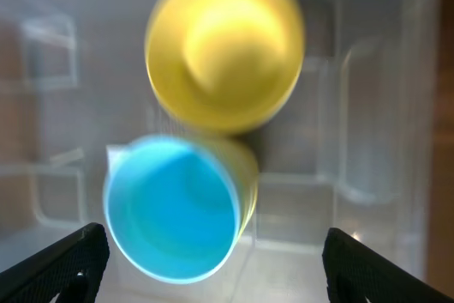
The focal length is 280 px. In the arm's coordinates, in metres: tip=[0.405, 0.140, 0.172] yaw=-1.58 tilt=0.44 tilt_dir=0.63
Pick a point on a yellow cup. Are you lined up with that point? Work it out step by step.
Yellow cup: at (226, 44)
Going straight down, the gripper lands at: (264, 170)
Error right in the image ≈ -0.033 m
Error up in the image ≈ 0.114 m
Image right, in the arm's axes = (cos(yaw), sin(yaw)) = (cos(-1.58), sin(-1.58)) = (-0.009, -1.000)
Image up, in the arm's axes = (-sin(yaw), cos(yaw)) = (1.000, -0.009)
Move = error right × image right + error up × image up = -0.033 × (-0.009, -1.000) + 0.114 × (1.000, -0.009) = (0.114, 0.032) m
New position = tip + move = (0.405, 0.140) + (0.114, 0.032) = (0.519, 0.172) m
Distance to move = √(0.114² + 0.032²) = 0.118 m
Lined up (within 0.02 m)? 0.118 ≥ 0.02, so no
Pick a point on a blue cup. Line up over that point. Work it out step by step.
Blue cup: at (173, 209)
Going straight down, the gripper lands at: (264, 170)
Error right in the image ≈ -0.055 m
Error up in the image ≈ -0.018 m
Image right, in the arm's axes = (cos(yaw), sin(yaw)) = (cos(-1.58), sin(-1.58)) = (-0.009, -1.000)
Image up, in the arm's axes = (-sin(yaw), cos(yaw)) = (1.000, -0.009)
Move = error right × image right + error up × image up = -0.055 × (-0.009, -1.000) + (-0.018) × (1.000, -0.009) = (-0.018, 0.055) m
New position = tip + move = (0.405, 0.140) + (-0.018, 0.055) = (0.387, 0.195) m
Distance to move = √((-0.018)² + 0.055²) = 0.058 m
Lined up before moving (within 0.02 m)? 0.058 ≥ 0.02, so no
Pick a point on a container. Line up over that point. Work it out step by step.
Container: at (64, 102)
Going straight down, the gripper lands at: (264, 170)
Error right in the image ≈ -0.236 m
Error up in the image ≈ 0.068 m
Image right, in the arm's axes = (cos(yaw), sin(yaw)) = (cos(-1.58), sin(-1.58)) = (-0.009, -1.000)
Image up, in the arm's axes = (-sin(yaw), cos(yaw)) = (1.000, -0.009)
Move = error right × image right + error up × image up = -0.236 × (-0.009, -1.000) + 0.068 × (1.000, -0.009) = (0.070, 0.235) m
New position = tip + move = (0.405, 0.140) + (0.070, 0.235) = (0.475, 0.375) m
Distance to move = √(0.070² + 0.235²) = 0.245 m
Lined up before moving (within 0.02 m)? 0.245 ≥ 0.02, so no
